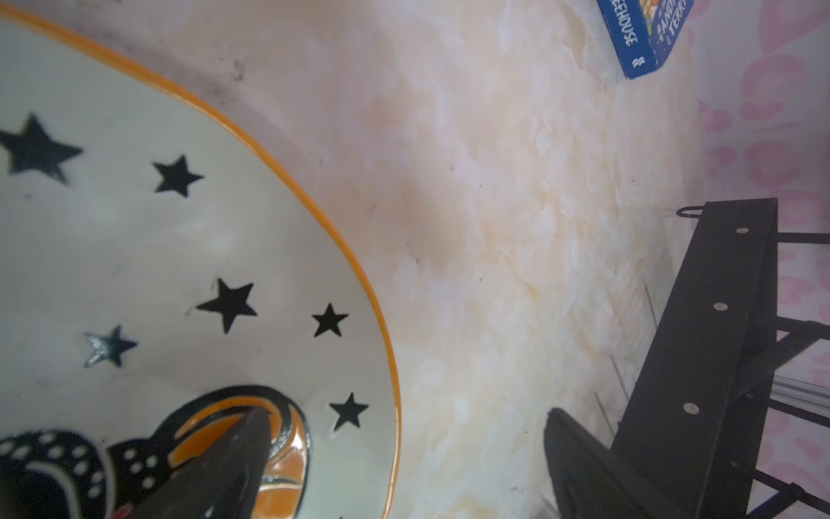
Suppose the planner flips the frame vertically. Which side, right or left, holds the blue book at 644,24? Right.
To slide the blue book at 644,24 toward the centre of the photo, which side of it should I push, right or left? Right.
